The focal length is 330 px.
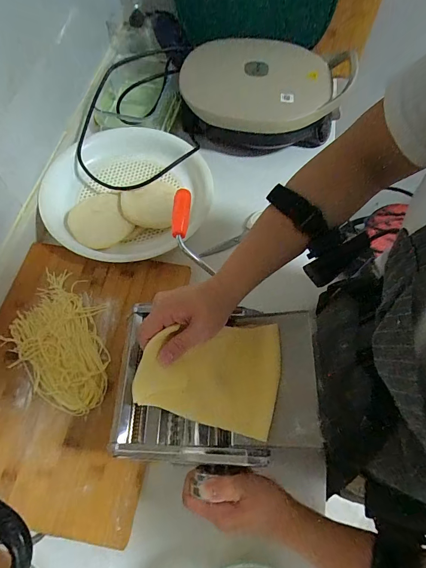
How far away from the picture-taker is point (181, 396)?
0.36 metres

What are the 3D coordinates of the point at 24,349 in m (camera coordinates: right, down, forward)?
(-0.284, 0.099, 0.503)

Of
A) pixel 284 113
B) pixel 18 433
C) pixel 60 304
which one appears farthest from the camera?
pixel 284 113

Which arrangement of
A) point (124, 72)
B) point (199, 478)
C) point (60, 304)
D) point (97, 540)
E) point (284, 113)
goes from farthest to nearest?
point (124, 72) > point (284, 113) > point (60, 304) > point (97, 540) > point (199, 478)

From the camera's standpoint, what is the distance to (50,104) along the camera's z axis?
1.05m

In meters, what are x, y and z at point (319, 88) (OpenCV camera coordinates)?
(0.204, -0.376, 0.642)

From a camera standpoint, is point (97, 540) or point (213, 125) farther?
point (213, 125)

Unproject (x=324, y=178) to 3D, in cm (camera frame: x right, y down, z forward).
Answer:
(11.7, -11.0, 34.9)

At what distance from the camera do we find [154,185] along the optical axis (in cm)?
62.7

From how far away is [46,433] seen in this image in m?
0.46

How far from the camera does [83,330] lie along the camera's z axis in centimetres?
51.5

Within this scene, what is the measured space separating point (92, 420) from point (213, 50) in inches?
30.13

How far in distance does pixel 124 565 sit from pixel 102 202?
21.39 inches

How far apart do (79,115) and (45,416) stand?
56.4cm

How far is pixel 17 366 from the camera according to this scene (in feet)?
1.63

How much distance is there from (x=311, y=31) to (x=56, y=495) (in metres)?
0.98

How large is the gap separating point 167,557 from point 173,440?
0.18m

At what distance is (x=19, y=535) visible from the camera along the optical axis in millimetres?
287

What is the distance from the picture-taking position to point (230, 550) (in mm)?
413

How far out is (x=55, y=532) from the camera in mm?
409

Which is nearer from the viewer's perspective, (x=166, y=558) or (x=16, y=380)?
(x=166, y=558)

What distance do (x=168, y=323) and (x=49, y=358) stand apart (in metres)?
0.26

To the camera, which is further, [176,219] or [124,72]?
[124,72]
